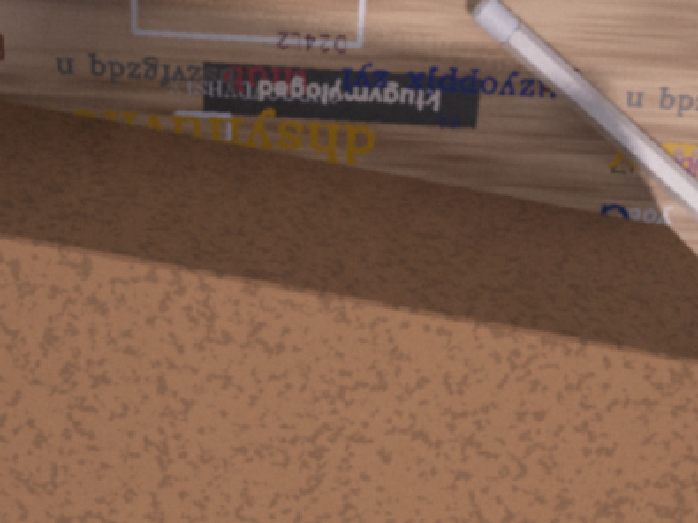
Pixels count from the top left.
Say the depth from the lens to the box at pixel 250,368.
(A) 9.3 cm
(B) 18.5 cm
B
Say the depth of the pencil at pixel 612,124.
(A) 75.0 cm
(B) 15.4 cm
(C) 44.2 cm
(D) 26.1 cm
D
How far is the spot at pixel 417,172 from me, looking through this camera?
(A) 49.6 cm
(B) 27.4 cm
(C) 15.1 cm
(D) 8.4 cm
B
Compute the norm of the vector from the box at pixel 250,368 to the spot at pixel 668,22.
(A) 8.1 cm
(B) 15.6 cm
B
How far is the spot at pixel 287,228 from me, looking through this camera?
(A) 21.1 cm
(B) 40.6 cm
A
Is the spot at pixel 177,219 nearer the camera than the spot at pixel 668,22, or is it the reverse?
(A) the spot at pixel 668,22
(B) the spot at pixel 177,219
B
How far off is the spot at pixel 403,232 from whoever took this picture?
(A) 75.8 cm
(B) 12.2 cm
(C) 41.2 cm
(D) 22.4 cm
D
